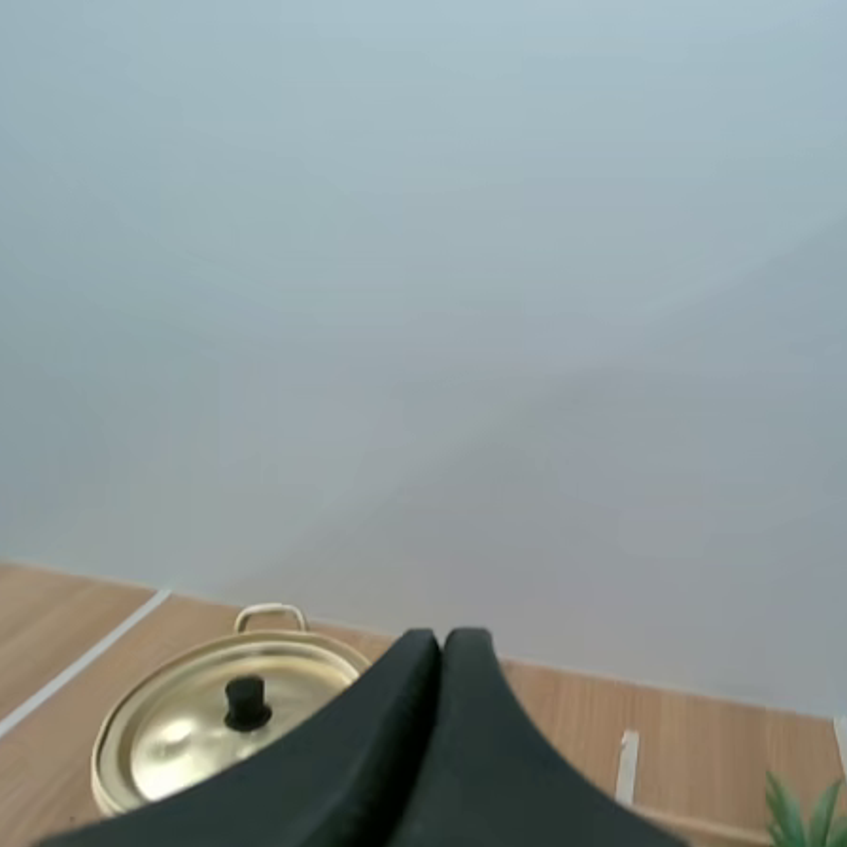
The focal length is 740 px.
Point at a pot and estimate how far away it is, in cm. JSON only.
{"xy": [244, 689], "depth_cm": 43.4}
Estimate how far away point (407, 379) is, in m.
0.55
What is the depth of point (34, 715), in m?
0.54
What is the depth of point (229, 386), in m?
0.59
